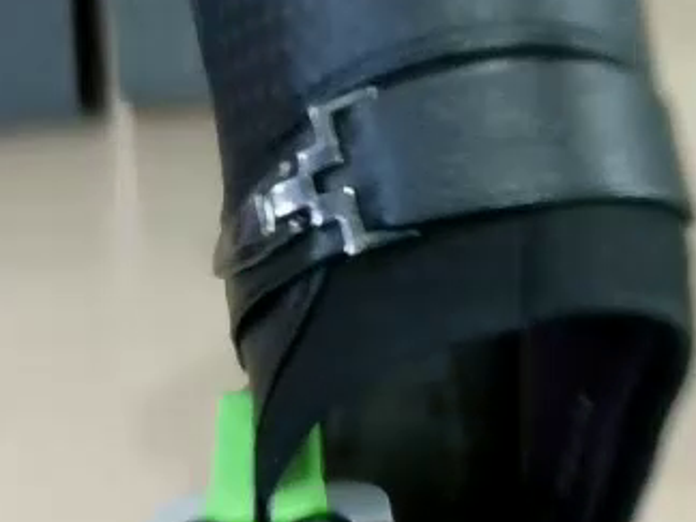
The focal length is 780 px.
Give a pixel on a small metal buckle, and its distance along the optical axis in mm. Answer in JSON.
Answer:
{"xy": [312, 185], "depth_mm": 110}

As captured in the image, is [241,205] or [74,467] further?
[74,467]

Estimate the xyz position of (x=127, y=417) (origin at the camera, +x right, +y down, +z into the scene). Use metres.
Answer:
(-0.112, 0.082, 0.385)

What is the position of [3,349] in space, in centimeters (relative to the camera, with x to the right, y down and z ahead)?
(-18.0, 4.8, 38.2)

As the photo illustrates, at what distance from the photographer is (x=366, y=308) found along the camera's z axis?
0.347 feet

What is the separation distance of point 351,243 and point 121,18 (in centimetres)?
26.8

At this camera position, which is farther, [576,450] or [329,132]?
[576,450]

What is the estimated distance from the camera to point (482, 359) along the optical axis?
0.489 feet

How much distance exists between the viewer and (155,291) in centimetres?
39.2

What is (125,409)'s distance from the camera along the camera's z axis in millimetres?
385

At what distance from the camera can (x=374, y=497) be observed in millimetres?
116

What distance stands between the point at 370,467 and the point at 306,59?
81 millimetres

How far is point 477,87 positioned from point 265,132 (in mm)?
33

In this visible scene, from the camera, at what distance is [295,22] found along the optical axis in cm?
11.4

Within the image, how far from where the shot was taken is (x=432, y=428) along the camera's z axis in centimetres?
14.9

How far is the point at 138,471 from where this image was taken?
0.383 meters

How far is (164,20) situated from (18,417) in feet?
0.714

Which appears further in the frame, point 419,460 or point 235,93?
point 419,460
